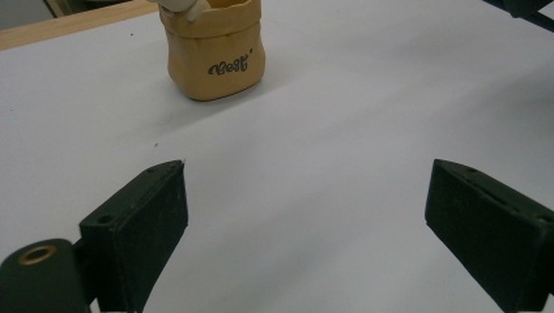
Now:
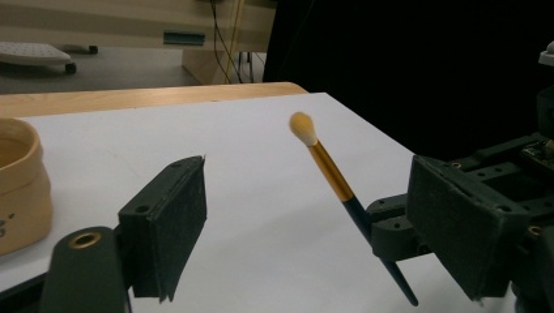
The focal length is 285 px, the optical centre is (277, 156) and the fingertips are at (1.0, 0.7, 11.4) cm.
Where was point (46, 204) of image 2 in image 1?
[262, 47]
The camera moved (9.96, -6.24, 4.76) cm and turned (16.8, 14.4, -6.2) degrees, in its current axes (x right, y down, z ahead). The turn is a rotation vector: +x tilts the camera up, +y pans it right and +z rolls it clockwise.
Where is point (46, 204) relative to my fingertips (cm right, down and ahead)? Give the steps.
Same point in image 1: (262, 47)
Lens distortion: small
With the camera's turn undone = (262, 47) rotated by (-16.8, -14.4, 6.2) degrees = (198, 128)
Disparity in x = 198 - 46 = 152 px
Pixels from centre = 198 - 277 = -79 px
Depth = (focal length · move right - pixels from centre · move ahead) / disparity = (285 · 9.96 - (-79) · 4.76) / 152 = (2838.6 - (-376.04)) / 152 = 3214.64 / 152 = 21.1 cm
Right of the camera ≈ -17.3 cm
Down from the camera ≈ 3.6 cm
From the fingertips = (right, down, depth) - fingertips = (-17.3, 3.6, 21.1) - (1.0, 0.7, 11.4) = (-18.3, 2.9, 9.7) cm
Is that point where the fingertips would close? no
